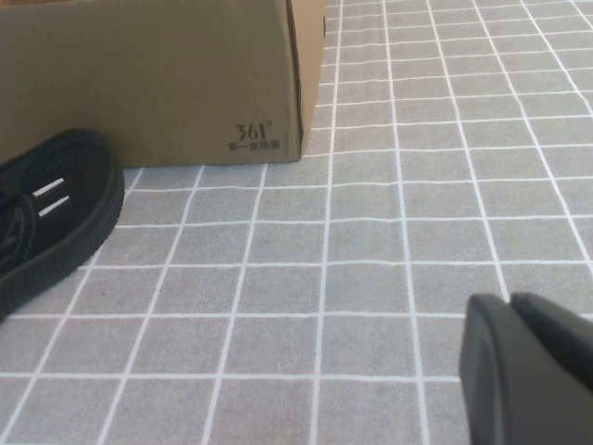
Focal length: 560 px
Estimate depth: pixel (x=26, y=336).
I'd estimate 12.2 inches.
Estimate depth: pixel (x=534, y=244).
I'd estimate 12.7 inches.
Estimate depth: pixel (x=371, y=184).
I'd estimate 15.0 inches.
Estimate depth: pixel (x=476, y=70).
I'd estimate 19.2 inches.
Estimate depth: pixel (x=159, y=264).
I'd estimate 13.5 inches.
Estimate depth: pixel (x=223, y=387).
I'd estimate 10.6 inches.
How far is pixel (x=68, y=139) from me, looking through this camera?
Close to 15.9 inches.
